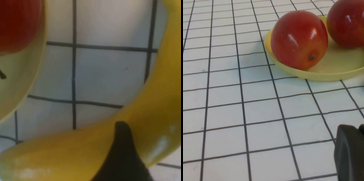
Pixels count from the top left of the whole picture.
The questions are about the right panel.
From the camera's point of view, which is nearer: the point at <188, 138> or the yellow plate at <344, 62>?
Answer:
The point at <188, 138>
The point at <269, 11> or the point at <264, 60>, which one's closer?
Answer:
The point at <264, 60>
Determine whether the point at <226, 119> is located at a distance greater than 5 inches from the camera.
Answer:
Yes
